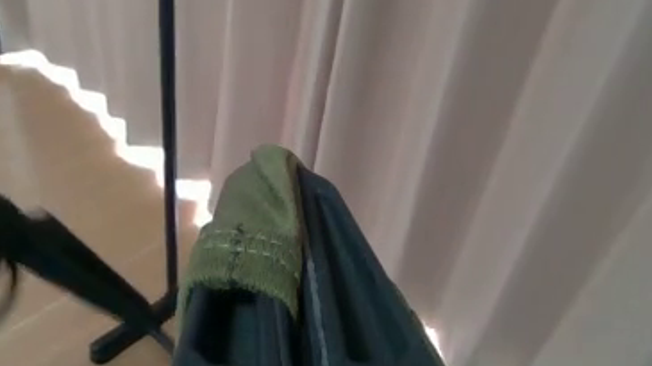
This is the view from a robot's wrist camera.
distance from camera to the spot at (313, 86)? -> The camera is 35.3 in from the spot at (313, 86).
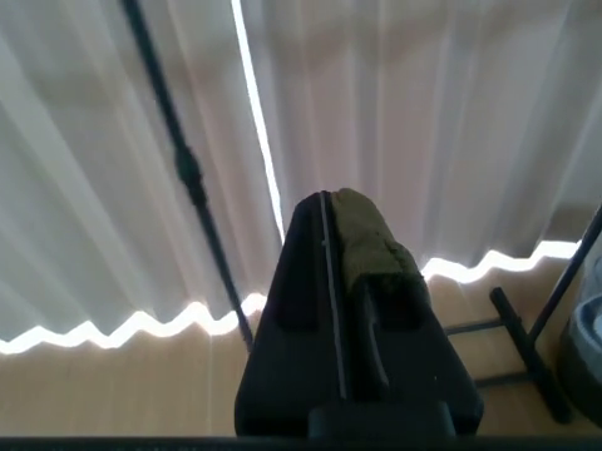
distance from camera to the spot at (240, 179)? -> The camera is 34.3 in from the spot at (240, 179).
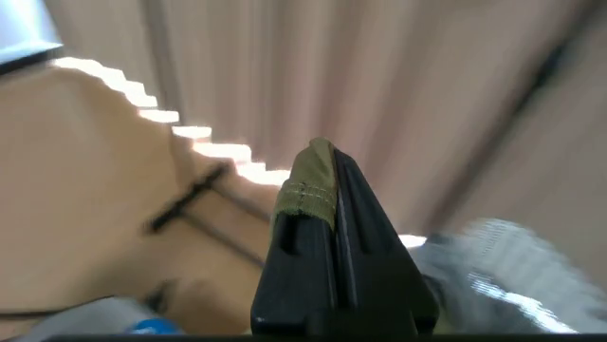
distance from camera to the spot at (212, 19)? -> The camera is 34.0 in from the spot at (212, 19).
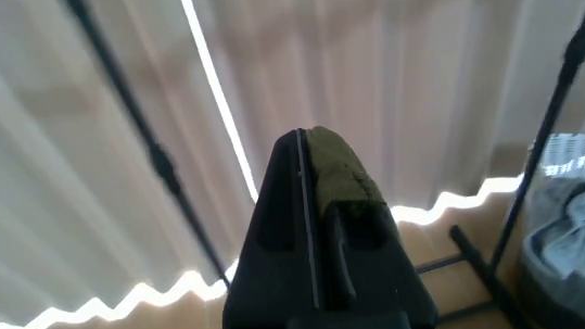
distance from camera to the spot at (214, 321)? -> The camera is 41.4 in from the spot at (214, 321).
